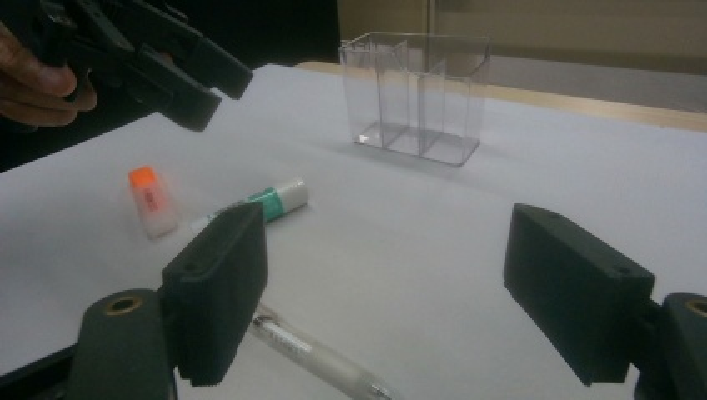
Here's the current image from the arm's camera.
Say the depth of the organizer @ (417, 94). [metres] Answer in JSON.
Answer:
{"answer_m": 0.32}
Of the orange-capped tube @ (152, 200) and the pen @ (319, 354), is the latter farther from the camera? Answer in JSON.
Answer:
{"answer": false}
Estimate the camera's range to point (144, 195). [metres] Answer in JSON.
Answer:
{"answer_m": 0.34}
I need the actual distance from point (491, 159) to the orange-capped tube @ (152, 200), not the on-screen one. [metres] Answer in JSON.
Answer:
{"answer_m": 0.32}
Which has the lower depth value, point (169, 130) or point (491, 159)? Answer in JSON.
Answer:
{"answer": "point (491, 159)"}
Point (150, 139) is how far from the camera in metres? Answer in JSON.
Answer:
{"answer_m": 0.46}
